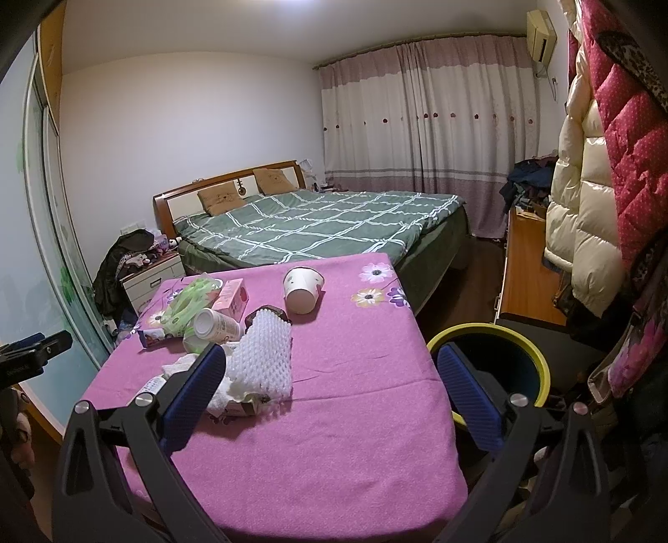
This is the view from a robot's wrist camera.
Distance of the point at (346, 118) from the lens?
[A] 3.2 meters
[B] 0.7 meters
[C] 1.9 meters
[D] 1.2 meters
[A] 3.2 meters

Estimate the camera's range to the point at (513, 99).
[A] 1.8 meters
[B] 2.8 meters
[A] 1.8 meters

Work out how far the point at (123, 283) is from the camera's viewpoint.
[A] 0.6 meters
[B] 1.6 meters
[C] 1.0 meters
[B] 1.6 meters

